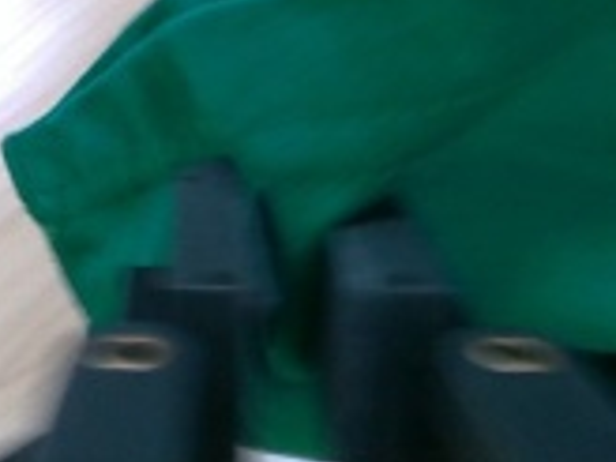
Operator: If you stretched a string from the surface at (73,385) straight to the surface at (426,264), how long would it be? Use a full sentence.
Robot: The Euclidean distance from the surface at (73,385) to the surface at (426,264) measures 38 mm.
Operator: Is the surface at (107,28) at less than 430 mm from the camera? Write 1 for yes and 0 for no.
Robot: 1
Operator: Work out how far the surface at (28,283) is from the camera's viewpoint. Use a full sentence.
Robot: The surface at (28,283) has a depth from the camera of 274 mm.
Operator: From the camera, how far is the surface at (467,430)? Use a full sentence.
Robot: Seen from the camera, the surface at (467,430) lies at a depth of 69 mm.
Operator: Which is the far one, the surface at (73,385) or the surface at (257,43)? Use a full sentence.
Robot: When the surface at (73,385) and the surface at (257,43) are compared by camera distance, the farther is the surface at (257,43).
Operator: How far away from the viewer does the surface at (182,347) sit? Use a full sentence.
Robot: Relative to the camera, the surface at (182,347) sits at a depth of 73 mm.
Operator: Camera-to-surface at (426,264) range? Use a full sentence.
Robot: The depth at the surface at (426,264) is 86 mm.
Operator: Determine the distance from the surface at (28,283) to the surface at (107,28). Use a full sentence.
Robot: The Euclidean distance from the surface at (28,283) to the surface at (107,28) measures 115 mm.
